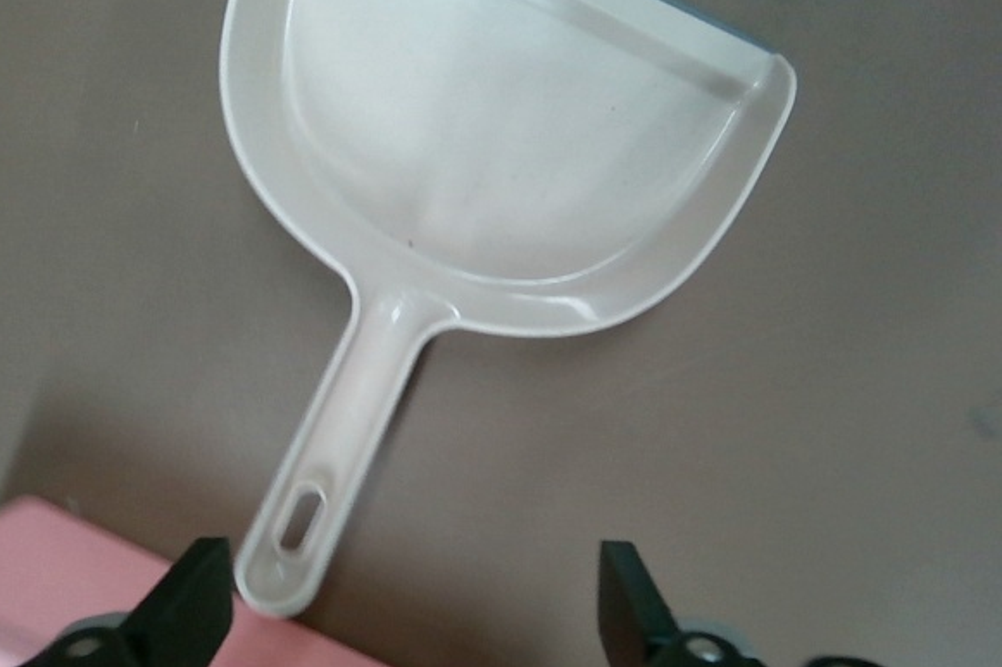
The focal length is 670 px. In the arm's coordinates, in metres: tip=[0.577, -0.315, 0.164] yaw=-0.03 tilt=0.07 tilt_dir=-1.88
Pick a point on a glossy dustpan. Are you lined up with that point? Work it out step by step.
Glossy dustpan: pixel (513, 143)
Where the gripper would land: (441, 404)
Offset right in the image: about 0.036 m
Offset up in the image: about 0.124 m
Image right, in the arm's axes = (cos(yaw), sin(yaw)) = (cos(-0.03), sin(-0.03)) = (1.000, -0.030)
Image up, in the arm's axes = (-sin(yaw), cos(yaw)) = (0.030, 1.000)
Move = offset right * image right + offset up * image up = 0.036 * (1.000, -0.030) + 0.124 * (0.030, 1.000) = (0.040, 0.123) m
Goal = tip + move = (0.577, -0.315) + (0.040, 0.123) = (0.617, -0.192) m
Distance to move = sqrt(0.040^2 + 0.123^2) = 0.129 m
Lined up (within 0.02 m)? 0.129 >= 0.02, so no
